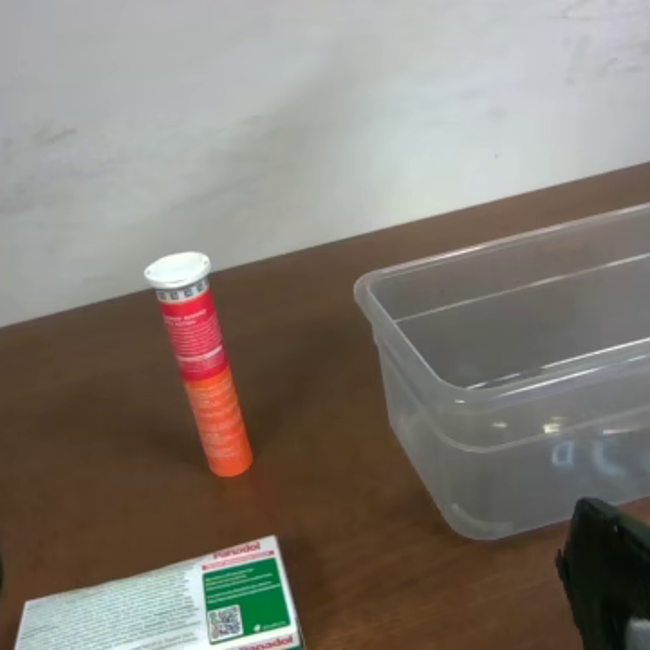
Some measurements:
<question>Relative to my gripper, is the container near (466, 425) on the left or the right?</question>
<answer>right</answer>
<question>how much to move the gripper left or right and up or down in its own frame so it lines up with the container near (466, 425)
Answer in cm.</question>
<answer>right 7.5 cm, then down 7.2 cm</answer>
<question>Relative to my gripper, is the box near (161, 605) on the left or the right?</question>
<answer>left</answer>
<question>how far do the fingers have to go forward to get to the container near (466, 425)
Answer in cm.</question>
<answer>about 13.0 cm</answer>
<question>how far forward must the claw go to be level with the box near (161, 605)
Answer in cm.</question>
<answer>about 10.2 cm</answer>
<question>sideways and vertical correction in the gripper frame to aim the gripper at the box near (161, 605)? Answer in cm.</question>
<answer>left 5.4 cm, then down 14.7 cm</answer>
